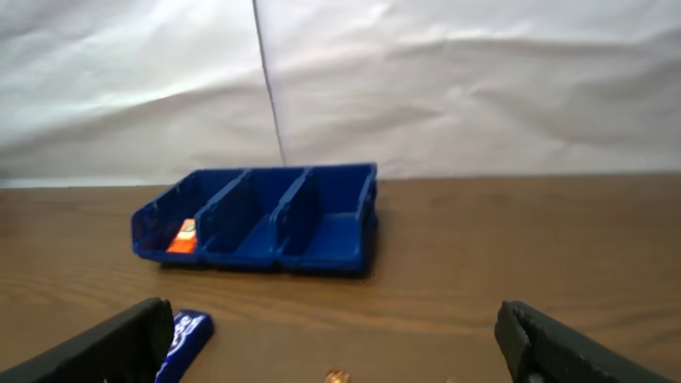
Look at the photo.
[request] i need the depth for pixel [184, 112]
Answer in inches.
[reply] 26in.
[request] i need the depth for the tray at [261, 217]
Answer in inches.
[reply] 21in.
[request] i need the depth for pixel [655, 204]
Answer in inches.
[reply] 17in.
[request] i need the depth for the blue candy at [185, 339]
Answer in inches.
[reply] 12in.
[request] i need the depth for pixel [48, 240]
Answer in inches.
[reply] 23in.
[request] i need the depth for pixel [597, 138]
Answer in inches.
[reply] 20in.
